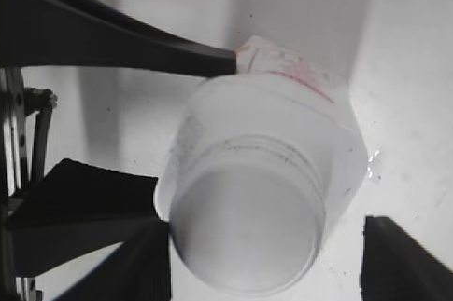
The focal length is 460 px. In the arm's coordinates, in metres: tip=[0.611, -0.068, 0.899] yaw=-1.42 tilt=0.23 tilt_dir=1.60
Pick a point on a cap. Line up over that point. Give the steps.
Cap: at (246, 230)
Spot straight below the gripper: (267, 252)
Error right in the image ≈ -0.002 m
Error up in the image ≈ 0.013 m
Image right, in the arm's axes = (cos(yaw), sin(yaw)) = (cos(-1.42), sin(-1.42)) = (0.150, -0.989)
Image up, in the arm's axes = (-sin(yaw), cos(yaw)) = (0.989, 0.150)
Move = error right * image right + error up * image up = -0.002 * (0.150, -0.989) + 0.013 * (0.989, 0.150) = (0.013, 0.004) m
Target = tip + move = (0.611, -0.068) + (0.013, 0.004) = (0.624, -0.064) m
Length of the move = sqrt(0.013^2 + 0.004^2) = 0.014 m
Already lined up (within 0.02 m)? 0.014 < 0.02, so yes
